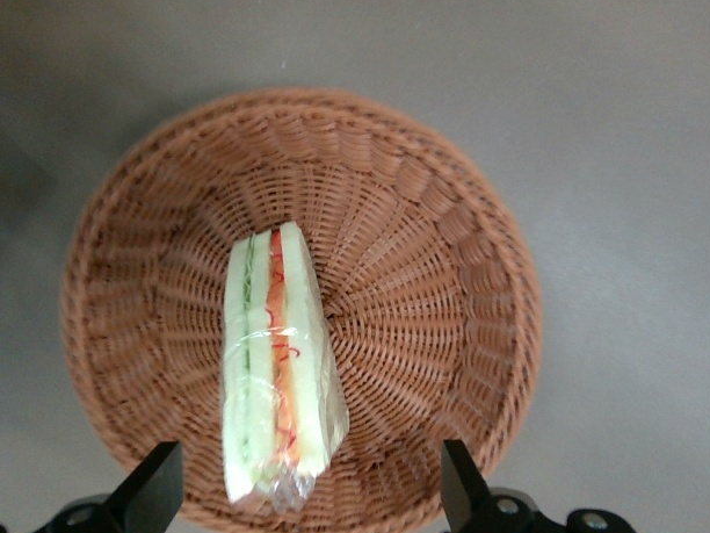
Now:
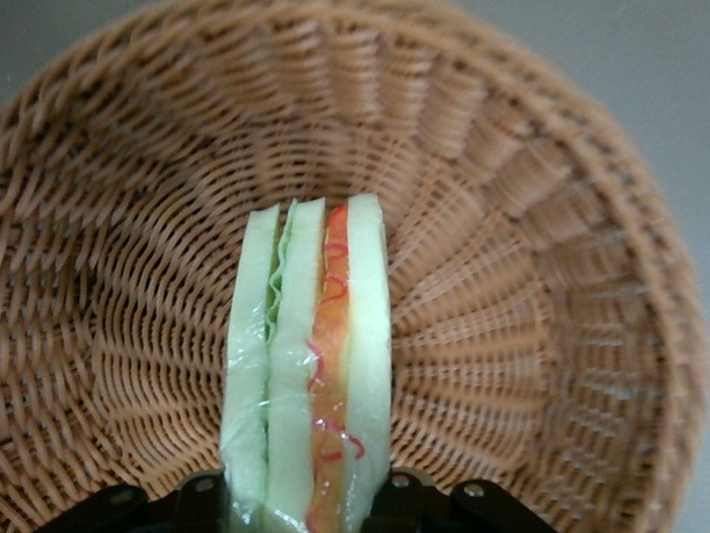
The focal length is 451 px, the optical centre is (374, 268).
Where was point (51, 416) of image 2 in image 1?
[145, 384]
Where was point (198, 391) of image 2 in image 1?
hidden
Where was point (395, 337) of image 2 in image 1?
[351, 293]
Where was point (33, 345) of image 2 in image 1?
[127, 340]
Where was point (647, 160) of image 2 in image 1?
[500, 148]
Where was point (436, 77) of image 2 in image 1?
[341, 130]
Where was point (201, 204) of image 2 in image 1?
[215, 231]
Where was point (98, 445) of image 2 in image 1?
[177, 401]
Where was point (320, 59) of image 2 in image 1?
[271, 132]
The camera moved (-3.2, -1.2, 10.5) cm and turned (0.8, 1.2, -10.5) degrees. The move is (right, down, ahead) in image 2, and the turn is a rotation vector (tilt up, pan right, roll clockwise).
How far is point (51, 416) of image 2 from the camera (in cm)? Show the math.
Same point in image 1: (145, 384)
Lens distortion: small
Without the rotation = (145, 384) rotated by (-0.8, -1.2, 10.5) degrees = (114, 347)
Disparity in y = 347 - 416 = -69 px
Pixels from centre = 347 - 268 = 79 px
Depth = (focal length * move down - pixels from centre * move ahead) / disparity = (451 * (-1.2) - 79 * 10.5) / (-69) = (-541.2 - 829.5) / (-69) = -1370.7 / (-69) = 19.9 cm
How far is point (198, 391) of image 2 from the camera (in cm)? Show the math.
Same point in image 1: hidden, so can't triangulate
Estimated depth ~ 21.1 cm
